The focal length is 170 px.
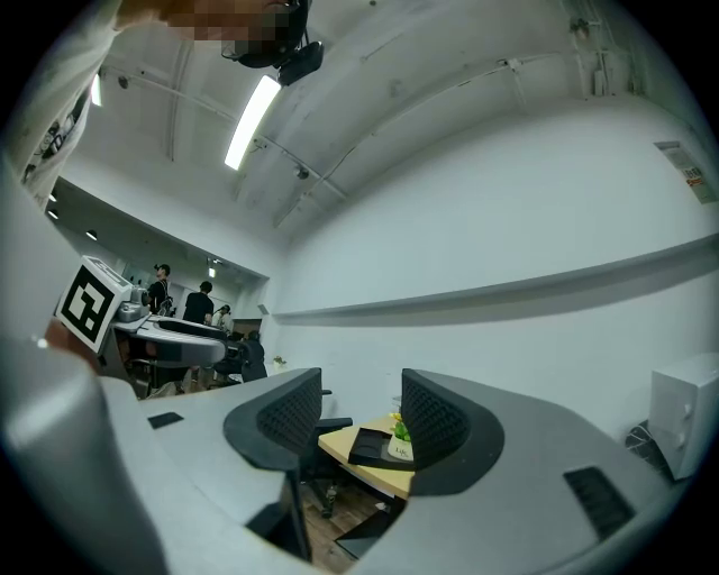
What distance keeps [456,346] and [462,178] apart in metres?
1.178

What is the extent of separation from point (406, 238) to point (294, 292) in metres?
1.766

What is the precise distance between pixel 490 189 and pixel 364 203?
1.312 meters

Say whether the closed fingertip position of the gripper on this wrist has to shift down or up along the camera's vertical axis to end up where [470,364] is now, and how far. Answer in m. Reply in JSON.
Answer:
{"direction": "down", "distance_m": 0.377}

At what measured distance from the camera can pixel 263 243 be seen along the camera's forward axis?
3.002 m

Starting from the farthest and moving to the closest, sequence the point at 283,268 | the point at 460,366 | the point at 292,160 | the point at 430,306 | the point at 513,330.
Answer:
the point at 283,268 → the point at 292,160 → the point at 430,306 → the point at 460,366 → the point at 513,330

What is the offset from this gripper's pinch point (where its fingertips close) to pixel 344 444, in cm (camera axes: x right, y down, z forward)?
(-5.4, 56.8, 41.7)

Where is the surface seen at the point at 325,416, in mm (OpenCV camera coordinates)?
(-329, 1239, 1373)

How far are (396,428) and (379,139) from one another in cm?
226.6

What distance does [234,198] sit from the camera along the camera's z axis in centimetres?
260.8

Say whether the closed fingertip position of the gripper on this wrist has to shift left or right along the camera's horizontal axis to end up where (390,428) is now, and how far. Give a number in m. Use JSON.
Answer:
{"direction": "right", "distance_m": 0.162}

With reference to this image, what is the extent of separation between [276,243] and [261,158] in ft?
5.507

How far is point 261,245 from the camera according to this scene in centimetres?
296.1

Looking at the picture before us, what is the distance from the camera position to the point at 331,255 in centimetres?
194.5

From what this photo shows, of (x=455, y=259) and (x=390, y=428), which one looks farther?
(x=455, y=259)

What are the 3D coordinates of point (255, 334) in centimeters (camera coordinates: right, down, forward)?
(-193.5, 89.3, 281.4)

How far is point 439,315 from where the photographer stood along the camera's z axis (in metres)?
1.019

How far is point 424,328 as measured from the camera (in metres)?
1.063

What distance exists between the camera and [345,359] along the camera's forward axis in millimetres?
1449

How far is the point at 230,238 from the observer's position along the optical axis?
2.535 meters

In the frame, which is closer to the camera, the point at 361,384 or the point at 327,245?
the point at 361,384

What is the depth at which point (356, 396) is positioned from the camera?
1226mm

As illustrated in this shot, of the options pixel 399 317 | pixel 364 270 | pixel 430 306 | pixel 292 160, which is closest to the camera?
pixel 430 306

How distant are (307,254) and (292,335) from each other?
1.227 meters

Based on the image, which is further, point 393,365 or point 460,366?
point 393,365

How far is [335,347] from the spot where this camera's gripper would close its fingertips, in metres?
1.610

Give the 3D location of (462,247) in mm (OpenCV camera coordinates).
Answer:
(599, -225, 895)
